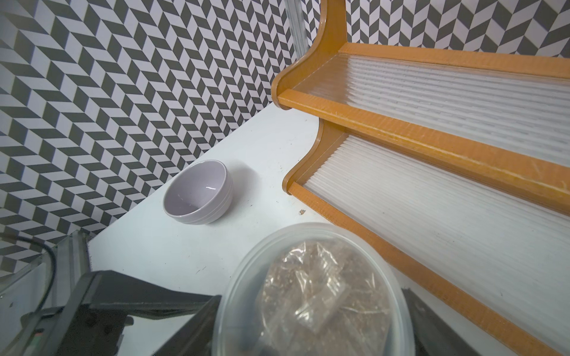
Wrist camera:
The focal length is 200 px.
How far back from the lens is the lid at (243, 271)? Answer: About 0.092 m.
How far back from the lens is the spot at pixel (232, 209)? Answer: About 0.368 m.
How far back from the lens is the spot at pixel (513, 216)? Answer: About 0.257 m.
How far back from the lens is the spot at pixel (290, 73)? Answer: About 0.265 m.
